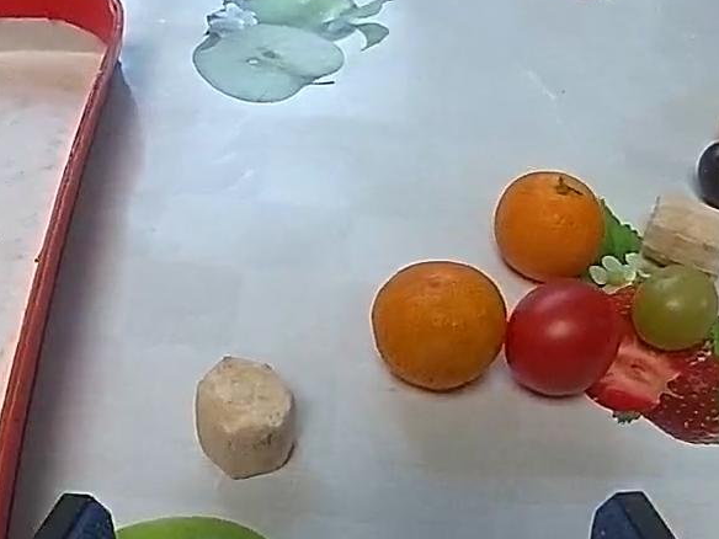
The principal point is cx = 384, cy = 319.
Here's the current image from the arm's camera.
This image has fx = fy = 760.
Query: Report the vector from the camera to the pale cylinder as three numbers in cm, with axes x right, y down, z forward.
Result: -2.5, 2.7, 17.6
